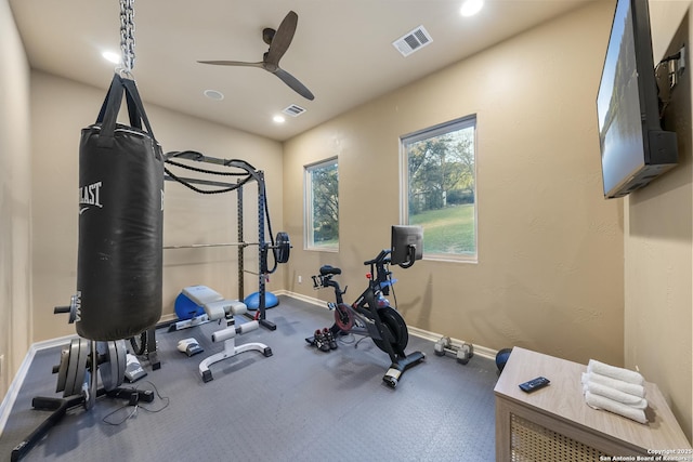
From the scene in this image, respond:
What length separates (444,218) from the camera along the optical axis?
289 cm

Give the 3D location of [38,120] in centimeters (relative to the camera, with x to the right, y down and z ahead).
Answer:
(-336, -120, 274)

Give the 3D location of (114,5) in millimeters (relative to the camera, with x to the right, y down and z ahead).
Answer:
(-1834, -1779, 1988)

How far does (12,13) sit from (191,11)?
1.39 meters

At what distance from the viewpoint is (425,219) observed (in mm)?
3062

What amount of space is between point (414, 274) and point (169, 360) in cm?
272

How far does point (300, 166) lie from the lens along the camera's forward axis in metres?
4.64

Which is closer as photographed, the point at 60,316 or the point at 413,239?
the point at 413,239

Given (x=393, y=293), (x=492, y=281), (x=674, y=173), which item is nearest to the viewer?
(x=674, y=173)

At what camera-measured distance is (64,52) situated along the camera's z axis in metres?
2.48

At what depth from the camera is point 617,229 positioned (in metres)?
1.87

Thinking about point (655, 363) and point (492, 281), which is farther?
point (492, 281)

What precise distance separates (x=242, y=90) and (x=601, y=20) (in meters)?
3.50

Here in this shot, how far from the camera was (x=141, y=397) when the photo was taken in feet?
6.10

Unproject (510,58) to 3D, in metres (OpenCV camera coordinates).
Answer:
(1.52, -1.60, 2.34)

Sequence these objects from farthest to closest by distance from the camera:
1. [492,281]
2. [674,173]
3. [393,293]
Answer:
[393,293], [492,281], [674,173]

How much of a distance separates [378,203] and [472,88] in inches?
63.4

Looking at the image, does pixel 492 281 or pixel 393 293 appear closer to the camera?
pixel 492 281

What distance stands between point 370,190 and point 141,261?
2773mm

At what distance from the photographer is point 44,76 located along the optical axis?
2781 millimetres

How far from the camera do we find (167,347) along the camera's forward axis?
9.04 ft

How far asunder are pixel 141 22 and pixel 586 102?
12.1ft

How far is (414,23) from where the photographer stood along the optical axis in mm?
2178
